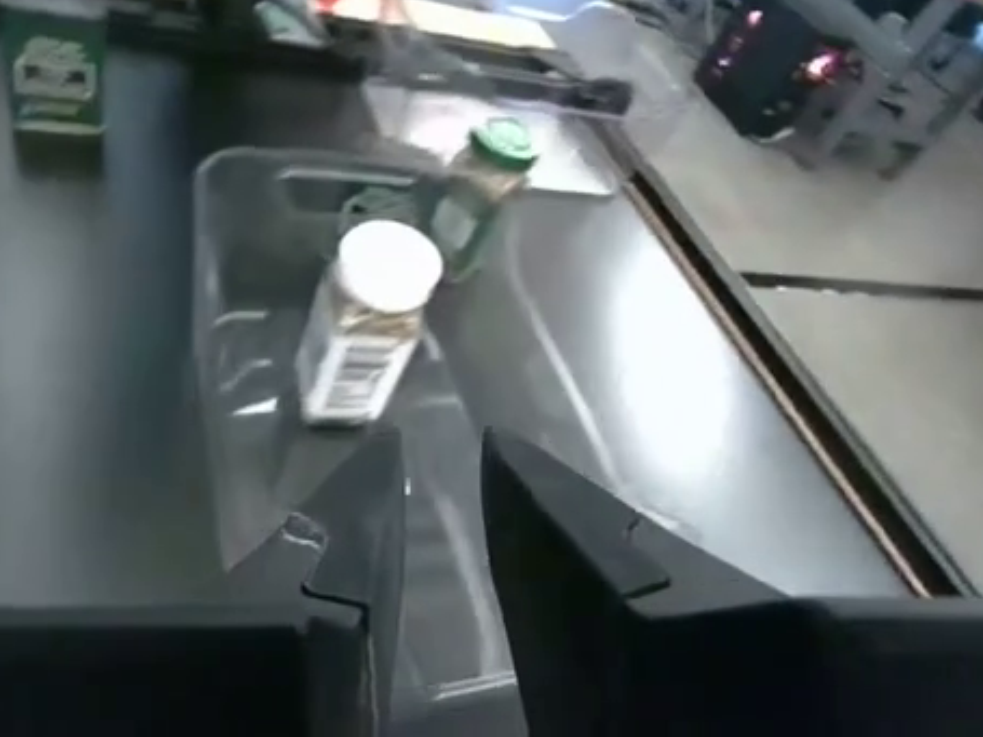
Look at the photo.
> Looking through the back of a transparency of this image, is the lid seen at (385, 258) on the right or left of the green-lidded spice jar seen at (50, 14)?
Left.
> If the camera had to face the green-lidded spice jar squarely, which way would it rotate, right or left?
Left.
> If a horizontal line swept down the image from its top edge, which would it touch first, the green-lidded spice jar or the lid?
The green-lidded spice jar.
